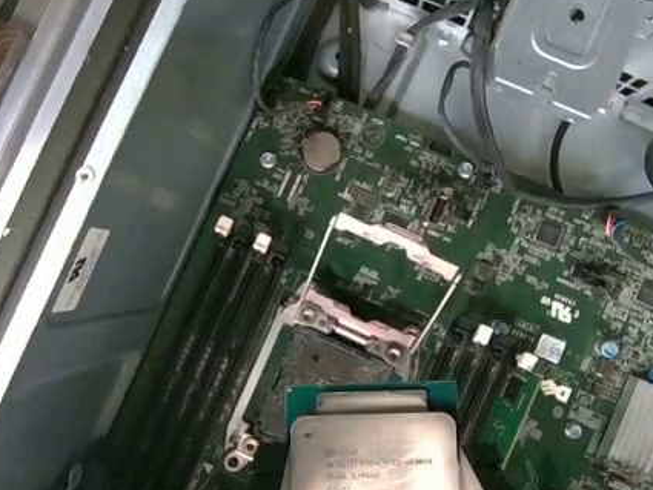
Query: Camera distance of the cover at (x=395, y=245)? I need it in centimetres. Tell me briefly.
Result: 30.8 centimetres.
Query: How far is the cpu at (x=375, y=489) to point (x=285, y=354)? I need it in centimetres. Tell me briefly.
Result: That's roughly 15.6 centimetres.
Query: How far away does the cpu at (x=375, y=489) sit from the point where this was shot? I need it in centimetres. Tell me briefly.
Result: Its depth is about 15.5 centimetres.
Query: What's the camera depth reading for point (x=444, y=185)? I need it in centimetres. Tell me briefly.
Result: The camera is 30.9 centimetres from point (x=444, y=185).
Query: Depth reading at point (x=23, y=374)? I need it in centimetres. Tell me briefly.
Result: Depth: 19.6 centimetres.
